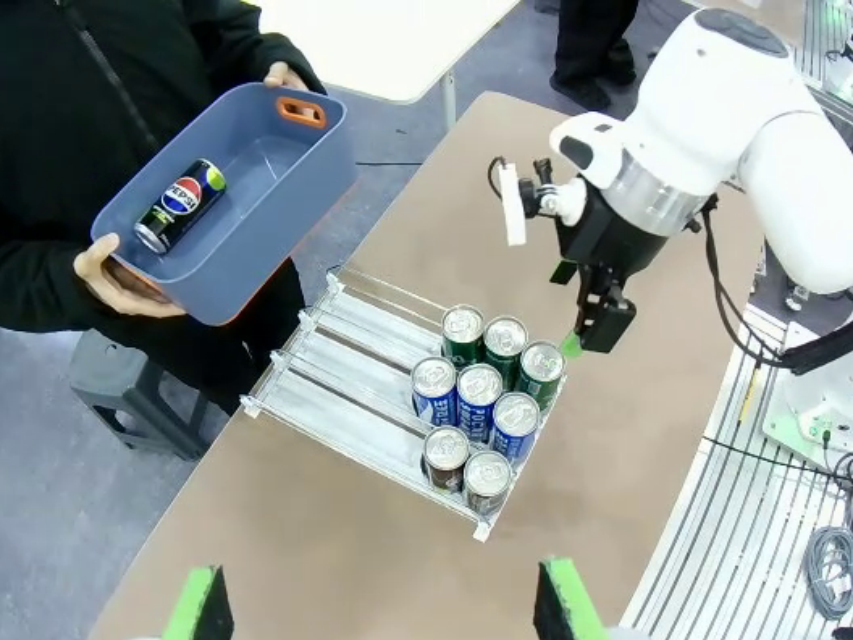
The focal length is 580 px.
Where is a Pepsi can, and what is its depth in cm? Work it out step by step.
Location: (433, 378)
Endpoints: (414, 391), (454, 391)
Size in pixels = 454 - 414 = 40 px
Real size ≈ 4.5 cm
Distance = focal length * real size / size in pixels = 580 * 4.5 / 40 = 65.2 cm
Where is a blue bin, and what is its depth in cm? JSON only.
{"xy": [264, 165], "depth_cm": 69.1}
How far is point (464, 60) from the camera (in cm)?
242.2
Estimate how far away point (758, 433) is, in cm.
84.5
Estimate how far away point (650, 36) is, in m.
2.41
